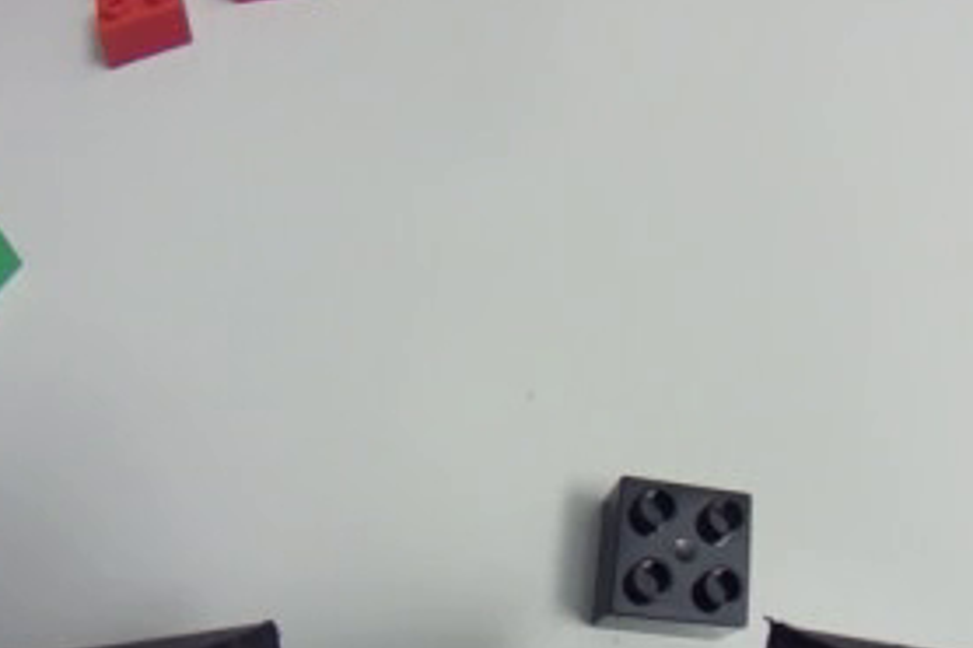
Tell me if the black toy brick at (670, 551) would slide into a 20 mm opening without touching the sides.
no

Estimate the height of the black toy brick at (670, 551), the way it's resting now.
22 mm

